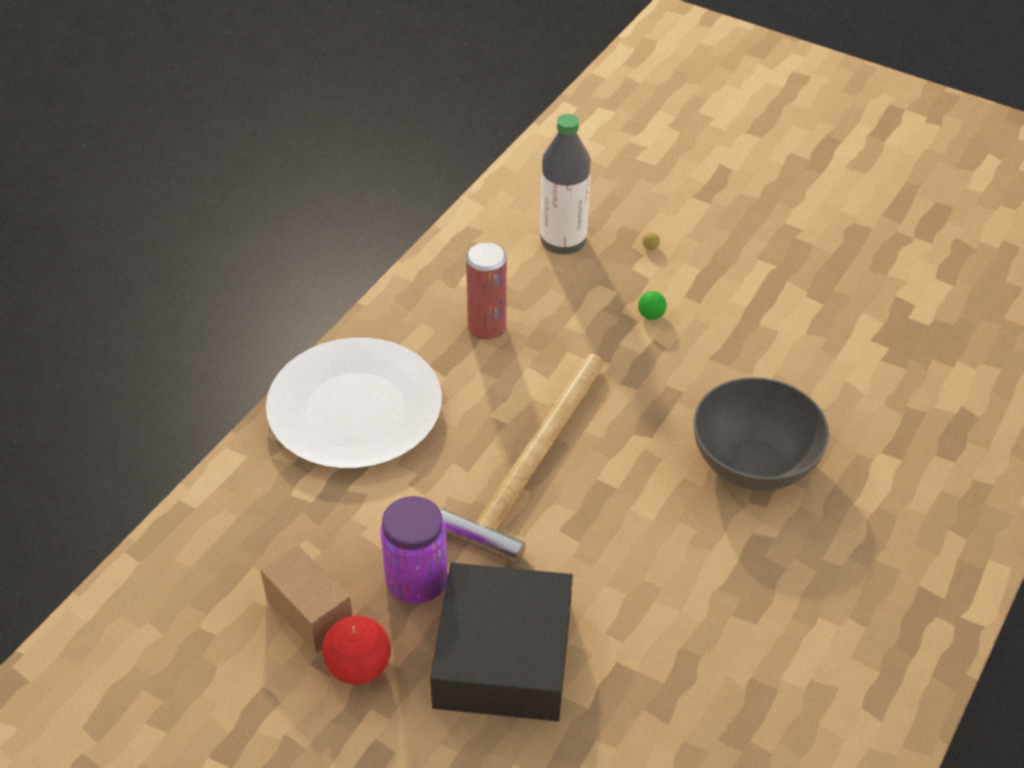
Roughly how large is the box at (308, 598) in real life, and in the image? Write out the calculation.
Physical size ≈ 10.2 cm
Edges: (273, 561), (332, 624)
Apparent size = √((332 - 273)² + (624 - 561)²) = 86 px
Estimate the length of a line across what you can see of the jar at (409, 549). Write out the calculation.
Physical size ≈ 7.1 cm
Edges: (382, 551), (446, 548)
Apparent size = √((446 - 382)² + (551 - 548)²) = 64 px
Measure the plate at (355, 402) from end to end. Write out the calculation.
Physical size ≈ 22.1 cm
Edges: (267, 402), (440, 402)
Apparent size = 440 - 267 = 173 px
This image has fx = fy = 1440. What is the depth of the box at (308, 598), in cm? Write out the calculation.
Distance from the camera = focal length × physical size / apparent size = 1440 × 10.2 / 86 = 170.8 cm
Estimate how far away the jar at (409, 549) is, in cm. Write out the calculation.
Distance from the camera = focal length × physical size / apparent size = 1440 × 7.1 / 64 = 159.8 cm
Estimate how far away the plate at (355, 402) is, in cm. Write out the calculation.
Distance from the camera = focal length × physical size / apparent size = 1440 × 22.1 / 173 = 184.0 cm
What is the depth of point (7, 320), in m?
2.854
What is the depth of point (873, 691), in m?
1.579
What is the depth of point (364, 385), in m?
1.881
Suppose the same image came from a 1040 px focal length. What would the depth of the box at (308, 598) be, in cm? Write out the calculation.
Distance from the camera = focal length × physical size / apparent size = 1040 × 10.2 / 86 = 123.3 cm
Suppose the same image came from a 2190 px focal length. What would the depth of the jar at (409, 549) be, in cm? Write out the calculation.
Distance from the camera = focal length × physical size / apparent size = 2190 × 7.1 / 64 = 243.0 cm
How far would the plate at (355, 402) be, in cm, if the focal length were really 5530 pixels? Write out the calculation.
Distance from the camera = focal length × physical size / apparent size = 5530 × 22.1 / 173 = 706.4 cm
